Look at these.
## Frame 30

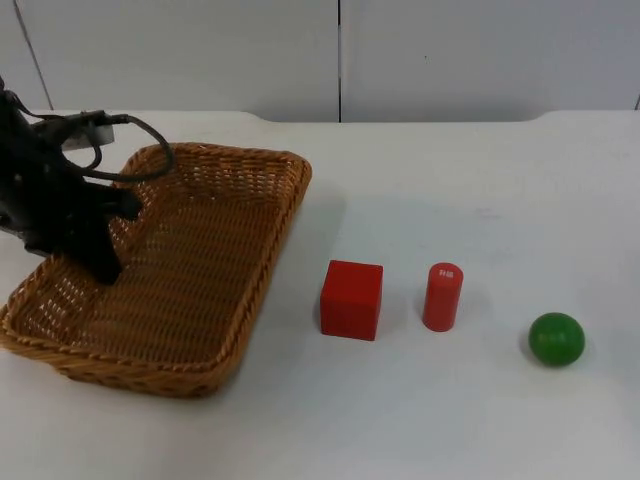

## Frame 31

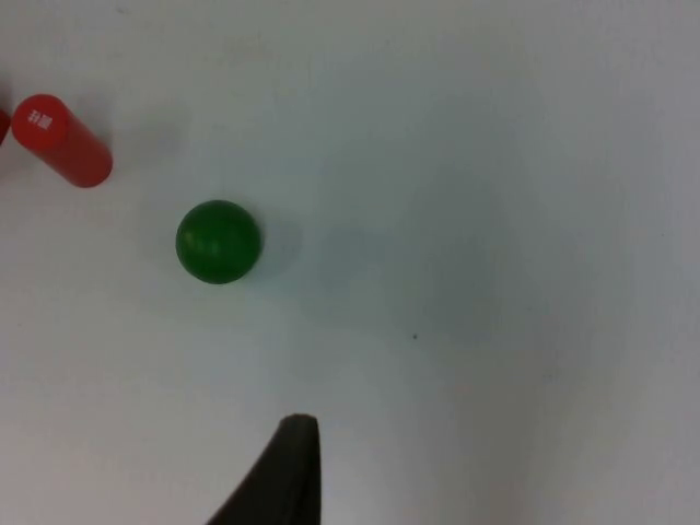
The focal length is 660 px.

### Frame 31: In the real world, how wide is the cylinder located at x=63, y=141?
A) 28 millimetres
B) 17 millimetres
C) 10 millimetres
A

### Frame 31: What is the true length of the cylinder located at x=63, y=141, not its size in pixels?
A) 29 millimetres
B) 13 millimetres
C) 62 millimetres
C

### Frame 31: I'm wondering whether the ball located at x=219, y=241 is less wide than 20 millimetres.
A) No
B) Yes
A

